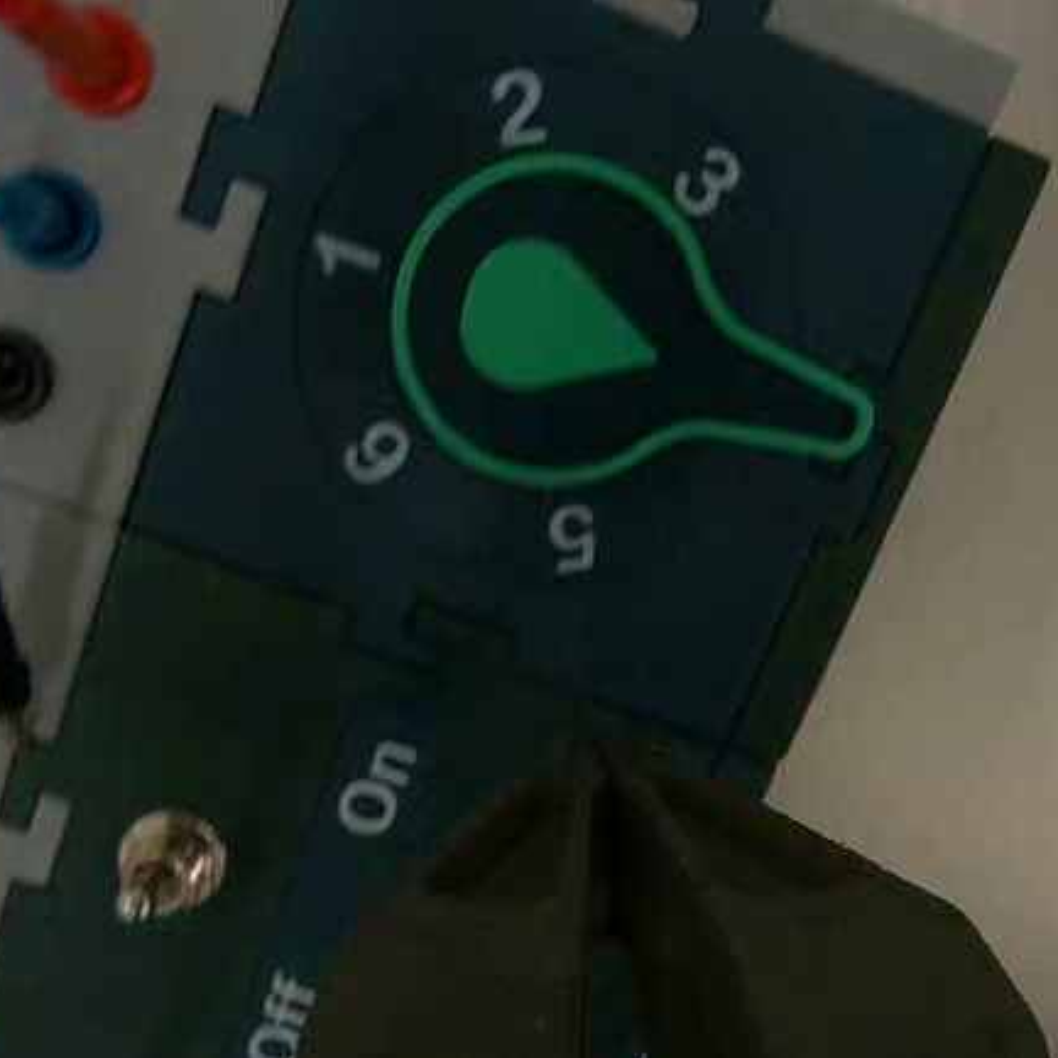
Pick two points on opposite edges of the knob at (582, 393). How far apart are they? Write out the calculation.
True size ≈ 3.8 cm
Endpoints: (497, 479), (707, 269)
Apparent size = √((707 - 497)² + (479 - 269)²) = 297 px
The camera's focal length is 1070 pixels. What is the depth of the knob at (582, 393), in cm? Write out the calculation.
Distance = focal length × true size / apparent size = 1070 × 3.8 / 297 = 13.7 cm
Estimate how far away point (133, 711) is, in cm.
16.7
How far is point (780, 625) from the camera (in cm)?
16.7
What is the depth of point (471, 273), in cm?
13.5
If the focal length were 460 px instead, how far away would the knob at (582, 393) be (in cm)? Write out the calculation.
Distance = focal length × true size / apparent size = 460 × 3.8 / 297 = 5.9 cm
